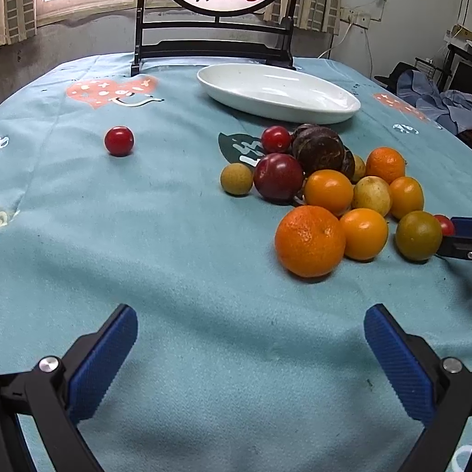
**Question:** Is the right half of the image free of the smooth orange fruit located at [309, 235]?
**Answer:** No.

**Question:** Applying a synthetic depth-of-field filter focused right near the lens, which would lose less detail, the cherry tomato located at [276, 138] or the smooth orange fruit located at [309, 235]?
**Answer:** The smooth orange fruit.

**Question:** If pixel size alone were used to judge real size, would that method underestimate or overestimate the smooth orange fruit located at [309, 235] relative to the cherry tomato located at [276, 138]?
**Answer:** Overestimate.

